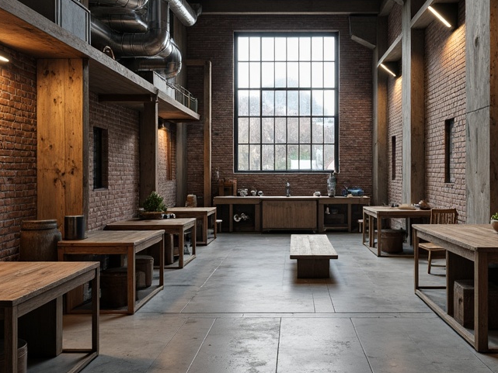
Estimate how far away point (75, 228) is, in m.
6.055
